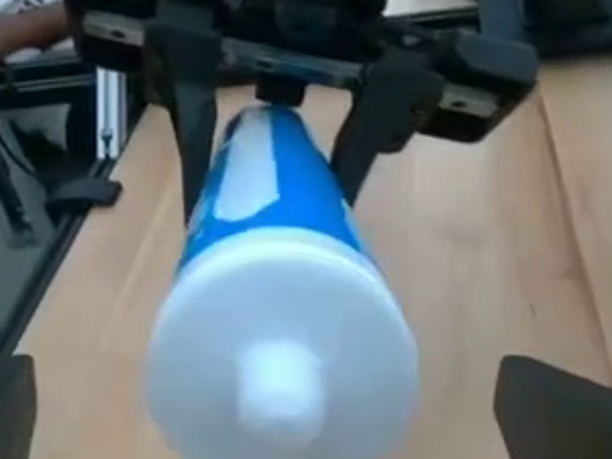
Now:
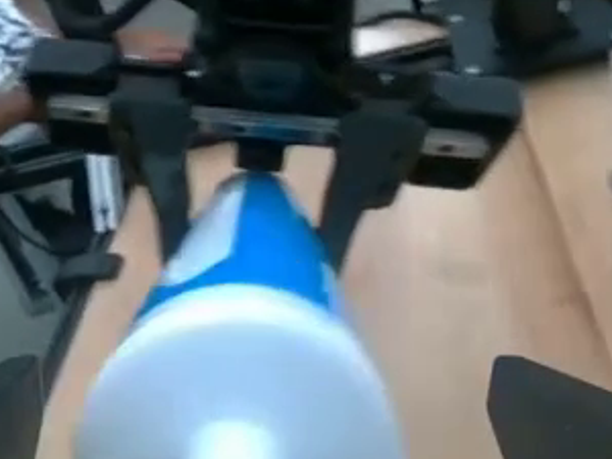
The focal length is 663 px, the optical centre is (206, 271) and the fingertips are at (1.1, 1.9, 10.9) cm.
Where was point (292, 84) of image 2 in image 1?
[324, 27]
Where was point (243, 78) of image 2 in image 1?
[278, 16]
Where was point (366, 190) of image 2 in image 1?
[381, 136]
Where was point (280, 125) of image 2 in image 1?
[305, 65]
